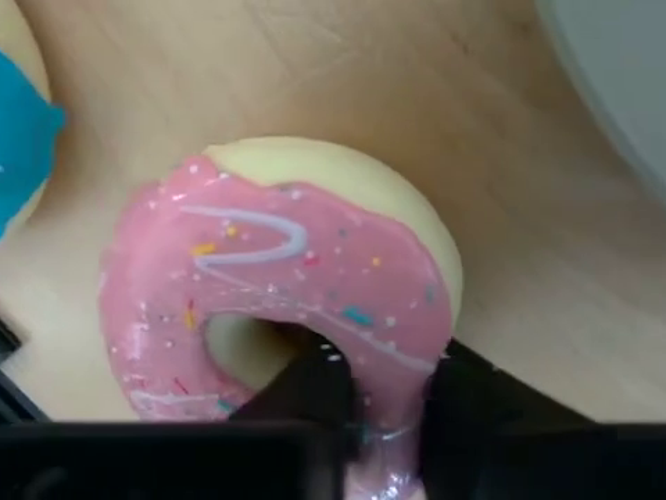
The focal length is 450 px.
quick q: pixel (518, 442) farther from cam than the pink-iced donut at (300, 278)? no
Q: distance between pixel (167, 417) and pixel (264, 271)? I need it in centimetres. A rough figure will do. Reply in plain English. Pixel (264, 271) lies at a distance from pixel (167, 417) of about 4 centimetres.
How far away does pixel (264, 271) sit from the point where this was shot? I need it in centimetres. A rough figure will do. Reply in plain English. From the lens, pixel (264, 271) is about 8 centimetres away.
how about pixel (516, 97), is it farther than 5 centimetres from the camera yes
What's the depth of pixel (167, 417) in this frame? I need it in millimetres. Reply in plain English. The camera is separated from pixel (167, 417) by 96 millimetres.
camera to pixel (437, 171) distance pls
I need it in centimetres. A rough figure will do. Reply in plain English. Measured from the camera, pixel (437, 171) is 9 centimetres away.
